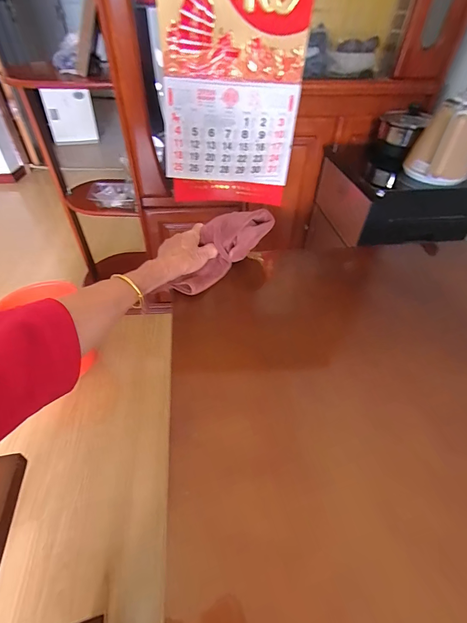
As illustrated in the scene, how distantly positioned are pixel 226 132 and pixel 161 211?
0.374m

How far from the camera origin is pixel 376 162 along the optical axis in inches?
38.35

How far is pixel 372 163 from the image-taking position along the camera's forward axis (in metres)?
0.981

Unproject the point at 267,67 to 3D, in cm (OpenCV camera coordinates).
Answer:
(9.2, -67.2, 87.4)

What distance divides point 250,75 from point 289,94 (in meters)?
0.126

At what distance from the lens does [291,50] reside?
32.69 inches

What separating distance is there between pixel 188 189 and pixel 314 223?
480 millimetres

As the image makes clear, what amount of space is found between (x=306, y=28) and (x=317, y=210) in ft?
1.639

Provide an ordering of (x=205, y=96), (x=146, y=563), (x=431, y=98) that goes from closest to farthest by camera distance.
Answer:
(x=146, y=563) < (x=205, y=96) < (x=431, y=98)

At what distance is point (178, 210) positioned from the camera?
3.770 feet

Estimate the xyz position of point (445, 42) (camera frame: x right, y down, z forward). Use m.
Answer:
(0.600, -0.766, 0.916)

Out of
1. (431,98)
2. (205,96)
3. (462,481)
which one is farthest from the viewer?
(431,98)

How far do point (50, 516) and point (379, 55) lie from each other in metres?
1.713

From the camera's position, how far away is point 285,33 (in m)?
0.846

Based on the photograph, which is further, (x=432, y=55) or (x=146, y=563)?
(x=432, y=55)

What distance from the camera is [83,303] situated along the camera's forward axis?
0.331 meters

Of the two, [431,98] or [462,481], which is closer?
[462,481]

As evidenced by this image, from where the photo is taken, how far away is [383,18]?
1.055 meters

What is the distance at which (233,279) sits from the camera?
1.696 ft

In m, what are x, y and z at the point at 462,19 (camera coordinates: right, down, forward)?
(0.625, -0.799, 0.883)

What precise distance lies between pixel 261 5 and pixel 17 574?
60.37 inches

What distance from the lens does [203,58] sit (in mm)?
862

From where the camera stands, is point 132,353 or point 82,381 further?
point 132,353
